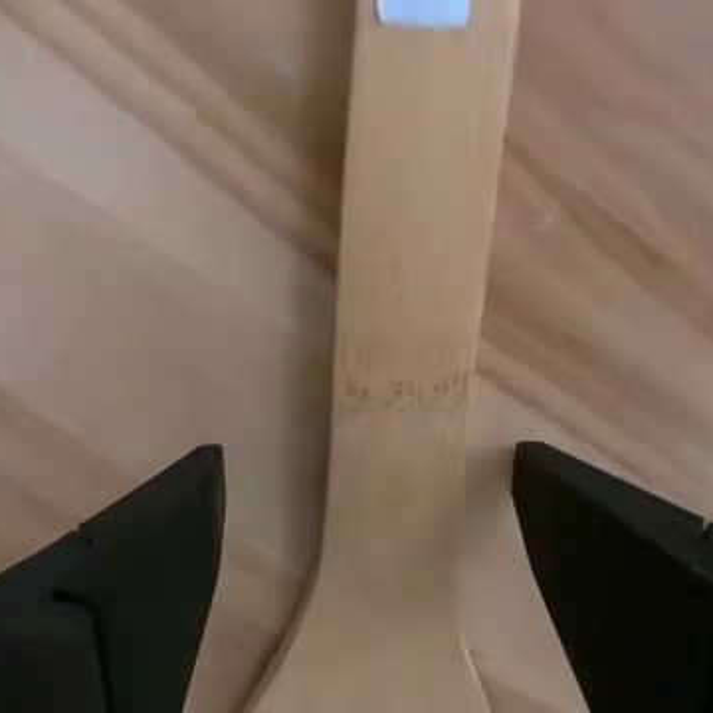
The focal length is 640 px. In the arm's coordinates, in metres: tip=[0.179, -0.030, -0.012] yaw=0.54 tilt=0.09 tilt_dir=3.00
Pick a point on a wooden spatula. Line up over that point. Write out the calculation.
Wooden spatula: at (375, 660)
Going straight down, the gripper lands at: (377, 467)
Error right in the image ≈ 0.001 m
Error up in the image ≈ -0.039 m
Image right, in the arm's axes = (cos(yaw), sin(yaw)) = (cos(0.54), sin(0.54)) = (0.858, 0.514)
Image up, in the arm's axes = (-sin(yaw), cos(yaw)) = (-0.514, 0.858)
Move = error right × image right + error up × image up = 0.001 × (0.858, 0.514) + (-0.039) × (-0.514, 0.858) = (0.021, -0.033) m
Goal = tip + move = (0.179, -0.030) + (0.021, -0.033) = (0.200, -0.063) m
Distance to move = √(0.021² + (-0.033)²) = 0.039 m
Lined up before the move (within 0.02 m)? 0.039 ≥ 0.02, so no
